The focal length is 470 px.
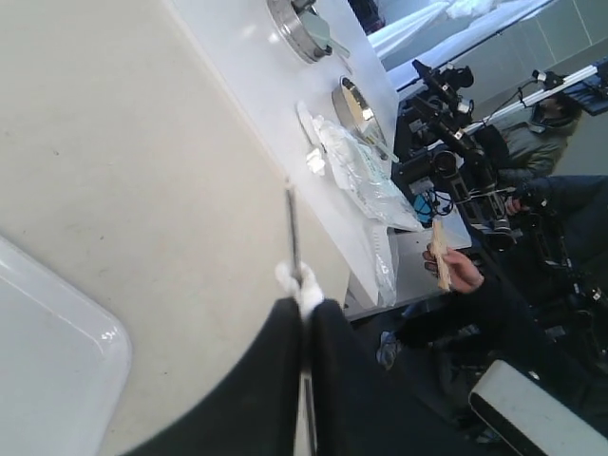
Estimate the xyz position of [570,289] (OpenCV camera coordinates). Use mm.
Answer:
(804, 248, 1418)

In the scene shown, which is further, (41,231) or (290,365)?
(41,231)

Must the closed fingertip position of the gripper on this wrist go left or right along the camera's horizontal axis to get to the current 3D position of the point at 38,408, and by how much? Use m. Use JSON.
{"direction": "left", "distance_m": 0.158}

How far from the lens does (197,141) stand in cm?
54.9

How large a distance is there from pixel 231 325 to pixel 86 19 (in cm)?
34.3

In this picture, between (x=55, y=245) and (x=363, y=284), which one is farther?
(x=363, y=284)

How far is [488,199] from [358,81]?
0.53 meters

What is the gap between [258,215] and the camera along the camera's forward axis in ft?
1.95

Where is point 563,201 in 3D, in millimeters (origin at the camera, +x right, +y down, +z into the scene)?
(1063, -19, 1921)

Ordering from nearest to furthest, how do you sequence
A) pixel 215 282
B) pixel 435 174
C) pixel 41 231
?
1. pixel 41 231
2. pixel 215 282
3. pixel 435 174

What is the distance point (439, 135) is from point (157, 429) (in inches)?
43.39

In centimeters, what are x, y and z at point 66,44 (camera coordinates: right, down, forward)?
(-22.0, -15.2, 44.2)

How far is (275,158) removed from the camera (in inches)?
27.54

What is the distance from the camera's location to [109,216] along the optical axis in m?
0.39

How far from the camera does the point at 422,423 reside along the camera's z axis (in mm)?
67

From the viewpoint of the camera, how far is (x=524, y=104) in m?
1.52

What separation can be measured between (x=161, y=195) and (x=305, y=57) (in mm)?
676

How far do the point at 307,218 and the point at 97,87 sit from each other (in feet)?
1.16

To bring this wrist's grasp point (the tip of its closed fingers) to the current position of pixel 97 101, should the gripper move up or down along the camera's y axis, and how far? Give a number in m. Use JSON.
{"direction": "up", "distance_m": 0.130}

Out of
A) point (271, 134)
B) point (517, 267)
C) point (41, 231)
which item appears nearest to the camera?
point (41, 231)

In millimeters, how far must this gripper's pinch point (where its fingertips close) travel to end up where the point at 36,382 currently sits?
243

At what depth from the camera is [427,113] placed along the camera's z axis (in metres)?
1.28

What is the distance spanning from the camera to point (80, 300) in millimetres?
325

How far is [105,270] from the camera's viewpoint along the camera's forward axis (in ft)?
1.19

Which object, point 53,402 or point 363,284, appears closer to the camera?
point 53,402

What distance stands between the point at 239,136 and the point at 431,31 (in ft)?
11.20

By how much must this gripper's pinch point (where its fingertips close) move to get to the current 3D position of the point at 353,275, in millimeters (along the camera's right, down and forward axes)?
(81, 80, 637)
